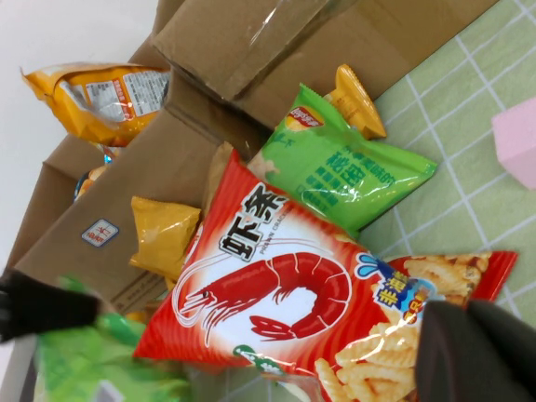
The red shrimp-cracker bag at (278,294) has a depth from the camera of 33.7 centimetres.
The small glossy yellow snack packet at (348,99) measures 2.7 centimetres across.
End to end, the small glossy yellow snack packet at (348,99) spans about 6.3 centimetres.
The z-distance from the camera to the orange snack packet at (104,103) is 53.2 centimetres.
